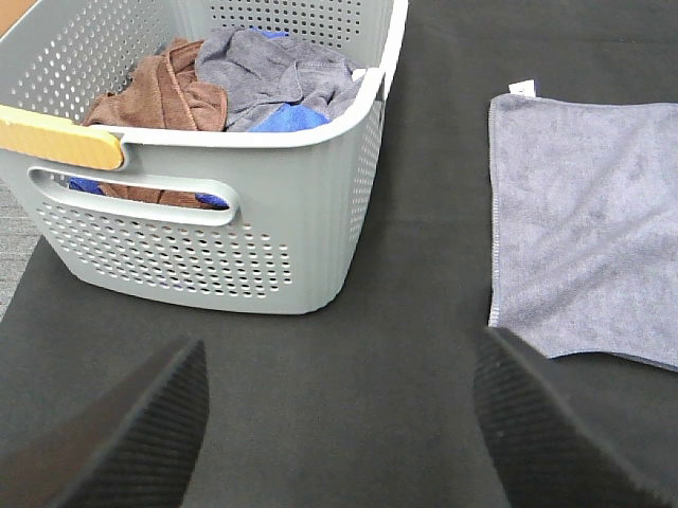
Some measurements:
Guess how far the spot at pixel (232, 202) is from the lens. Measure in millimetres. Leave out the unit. 284
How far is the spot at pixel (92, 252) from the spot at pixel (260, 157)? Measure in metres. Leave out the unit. 0.176
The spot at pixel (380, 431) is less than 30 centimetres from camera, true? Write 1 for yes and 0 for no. 0
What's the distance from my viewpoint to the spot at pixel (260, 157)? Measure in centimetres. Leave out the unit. 26.0
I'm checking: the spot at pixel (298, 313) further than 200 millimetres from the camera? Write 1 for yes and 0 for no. 1
